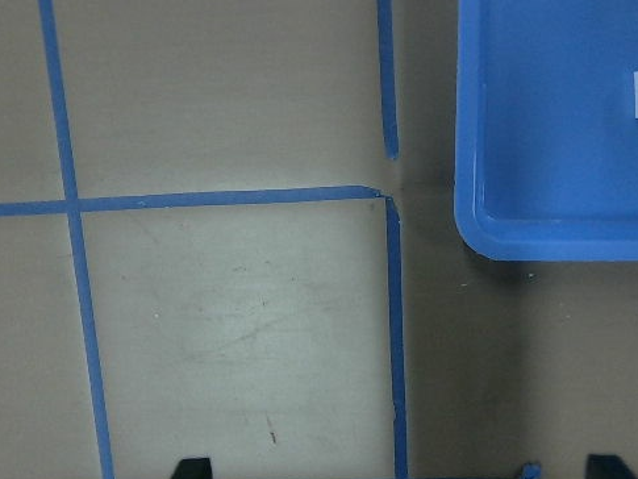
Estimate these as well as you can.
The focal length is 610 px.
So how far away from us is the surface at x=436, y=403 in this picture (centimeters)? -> 47.9 cm
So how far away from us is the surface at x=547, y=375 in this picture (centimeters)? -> 46.7 cm
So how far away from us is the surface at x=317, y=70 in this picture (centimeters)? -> 44.1 cm
